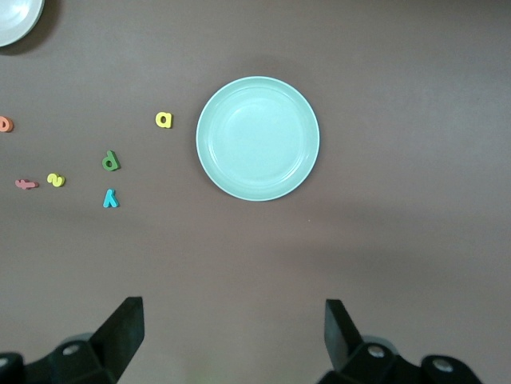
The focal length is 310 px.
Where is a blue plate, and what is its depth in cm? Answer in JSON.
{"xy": [258, 130], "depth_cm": 51.0}
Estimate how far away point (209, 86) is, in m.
0.505
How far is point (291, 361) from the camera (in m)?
0.623
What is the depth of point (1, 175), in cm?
54.0
